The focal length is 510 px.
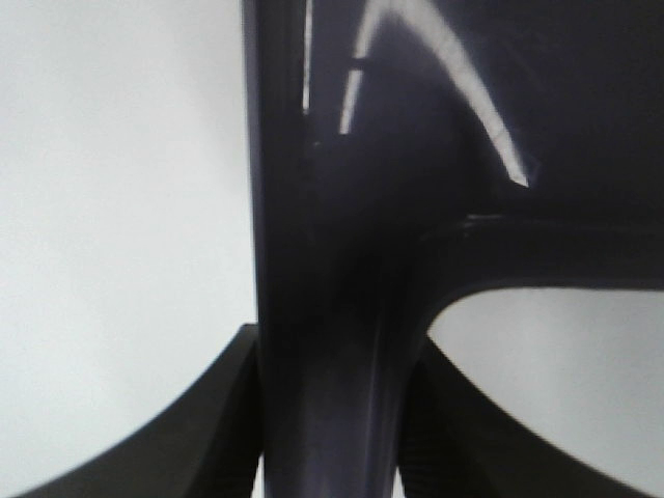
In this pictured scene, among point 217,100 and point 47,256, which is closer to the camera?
point 217,100

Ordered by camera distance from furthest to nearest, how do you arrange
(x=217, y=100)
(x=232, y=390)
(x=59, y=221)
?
1. (x=59, y=221)
2. (x=217, y=100)
3. (x=232, y=390)

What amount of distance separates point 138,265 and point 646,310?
17.7cm

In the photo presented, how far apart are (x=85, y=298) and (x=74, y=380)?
0.058m

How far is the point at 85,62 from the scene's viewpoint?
16.6 centimetres

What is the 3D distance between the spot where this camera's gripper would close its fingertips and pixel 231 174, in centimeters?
7.9

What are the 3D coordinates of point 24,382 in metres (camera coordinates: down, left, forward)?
(0.080, 0.156, 0.264)

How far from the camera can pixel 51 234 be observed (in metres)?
0.207

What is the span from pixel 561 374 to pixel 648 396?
0.027m

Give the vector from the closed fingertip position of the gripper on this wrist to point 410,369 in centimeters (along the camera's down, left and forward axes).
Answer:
(-0.4, -1.6, -2.0)

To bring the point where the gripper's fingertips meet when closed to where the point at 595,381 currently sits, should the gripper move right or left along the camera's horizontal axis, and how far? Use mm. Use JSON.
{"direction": "right", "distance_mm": 88}

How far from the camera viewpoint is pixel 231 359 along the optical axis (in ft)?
0.319

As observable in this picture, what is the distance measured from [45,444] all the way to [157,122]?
222 millimetres

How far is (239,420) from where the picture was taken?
87 millimetres

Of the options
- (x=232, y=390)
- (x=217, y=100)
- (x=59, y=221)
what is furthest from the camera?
(x=59, y=221)

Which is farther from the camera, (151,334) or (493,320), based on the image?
(151,334)

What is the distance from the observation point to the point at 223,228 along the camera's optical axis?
0.603 ft

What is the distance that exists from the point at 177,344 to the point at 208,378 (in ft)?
0.453

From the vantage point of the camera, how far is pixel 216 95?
16.0 centimetres

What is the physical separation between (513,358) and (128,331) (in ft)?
0.516

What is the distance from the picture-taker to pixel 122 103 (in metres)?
0.169

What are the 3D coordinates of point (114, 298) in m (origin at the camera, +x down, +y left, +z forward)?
(0.030, 0.090, 0.215)

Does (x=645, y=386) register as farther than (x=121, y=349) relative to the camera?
No

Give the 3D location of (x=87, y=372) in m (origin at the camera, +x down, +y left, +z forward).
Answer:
(0.070, 0.115, 0.245)

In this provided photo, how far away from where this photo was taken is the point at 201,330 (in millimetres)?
212

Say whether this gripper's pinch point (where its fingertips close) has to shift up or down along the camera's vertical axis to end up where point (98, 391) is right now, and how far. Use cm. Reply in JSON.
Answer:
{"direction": "down", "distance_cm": 4.8}

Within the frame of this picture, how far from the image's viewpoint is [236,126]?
6.44 inches
